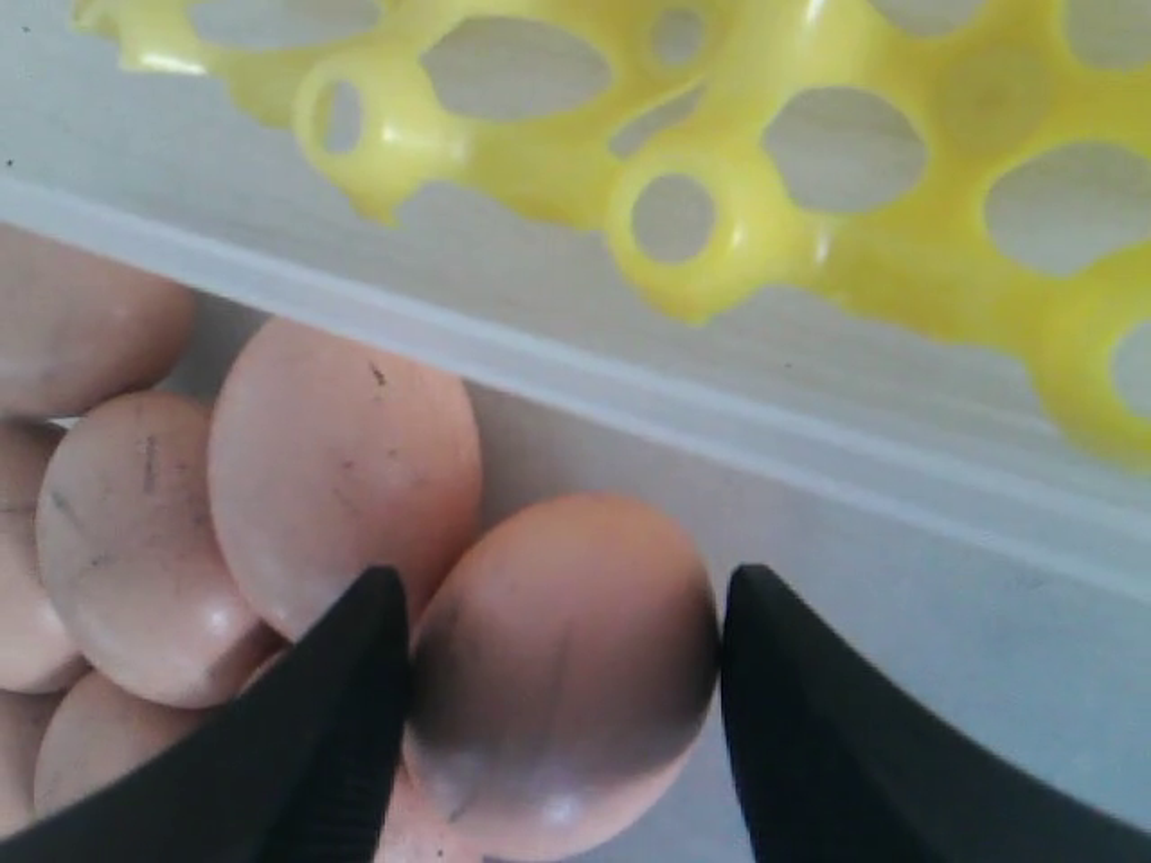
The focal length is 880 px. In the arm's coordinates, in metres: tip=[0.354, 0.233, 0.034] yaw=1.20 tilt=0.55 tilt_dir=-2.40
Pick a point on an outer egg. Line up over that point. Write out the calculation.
Outer egg: pixel (556, 666)
Going straight down, the gripper lands at: (568, 629)
Gap right in the image ≈ 0.004 m
Gap up in the image ≈ 0.000 m
Image right, in the arm's axes = (cos(yaw), sin(yaw)) = (cos(1.20), sin(1.20)) = (0.362, 0.932)
Image up, in the arm's axes = (-sin(yaw), cos(yaw)) = (-0.932, 0.362)
Move = gap right * image right + gap up * image up = 0.004 * (0.362, 0.932) + 0.000 * (-0.932, 0.362) = (0.001, 0.004) m
Target = tip + move = (0.354, 0.233) + (0.001, 0.004) = (0.355, 0.237) m
Length of the move = sqrt(0.001^2 + 0.004^2) = 0.004 m
Lined up already (within 0.02 m)? 0.004 < 0.02, so yes
